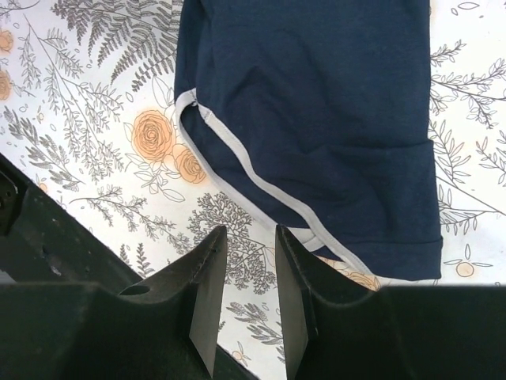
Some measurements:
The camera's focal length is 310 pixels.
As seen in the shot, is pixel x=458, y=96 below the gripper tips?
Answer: No
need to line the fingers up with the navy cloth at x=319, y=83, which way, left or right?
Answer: Right
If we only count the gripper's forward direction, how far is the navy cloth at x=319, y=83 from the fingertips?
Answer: Around 8.2 cm
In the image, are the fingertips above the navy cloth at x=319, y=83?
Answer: No
